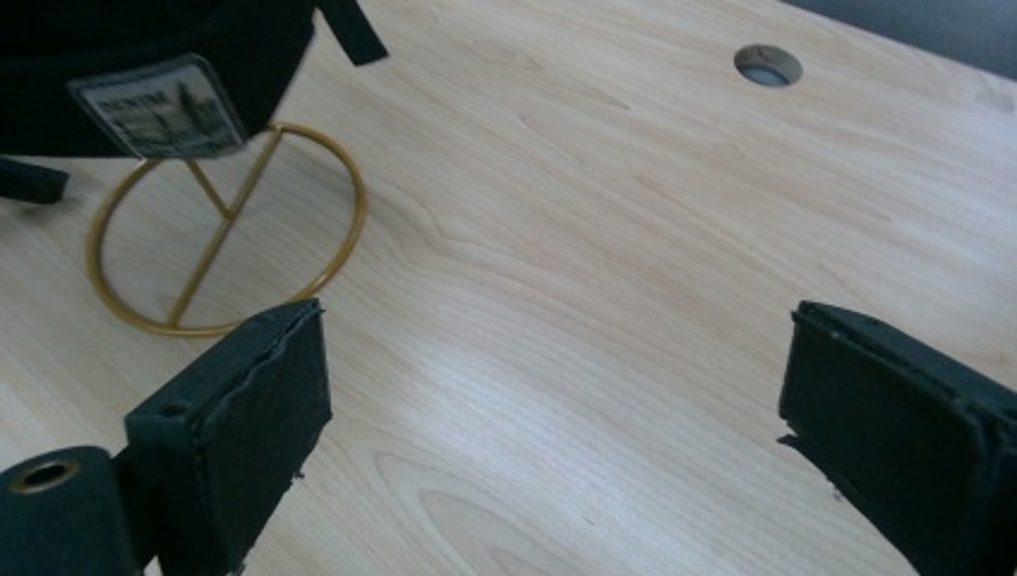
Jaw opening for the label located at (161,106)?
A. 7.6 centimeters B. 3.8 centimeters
B. 3.8 centimeters
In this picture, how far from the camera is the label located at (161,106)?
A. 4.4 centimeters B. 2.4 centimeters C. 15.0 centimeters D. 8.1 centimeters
C. 15.0 centimeters
